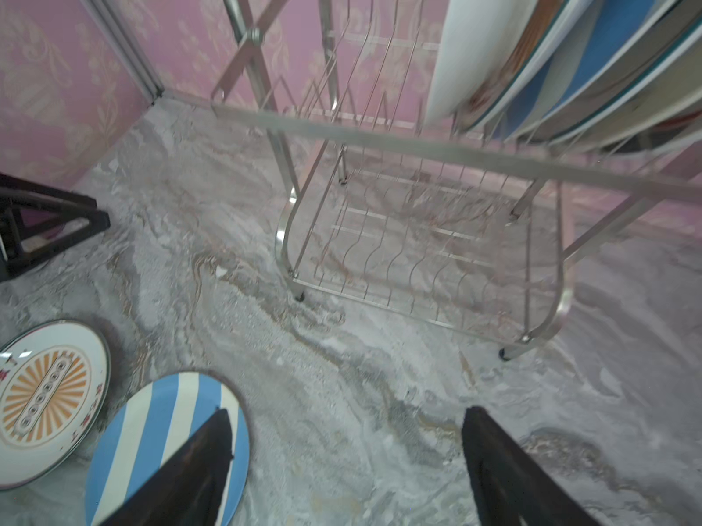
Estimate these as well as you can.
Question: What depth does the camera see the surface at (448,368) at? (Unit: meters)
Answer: 0.420

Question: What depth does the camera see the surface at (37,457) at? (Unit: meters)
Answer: 0.381

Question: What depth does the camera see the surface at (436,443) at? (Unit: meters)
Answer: 0.383

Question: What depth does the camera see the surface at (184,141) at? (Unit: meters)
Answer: 0.624

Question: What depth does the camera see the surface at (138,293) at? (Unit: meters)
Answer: 0.481

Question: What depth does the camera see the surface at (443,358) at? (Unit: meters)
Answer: 0.427

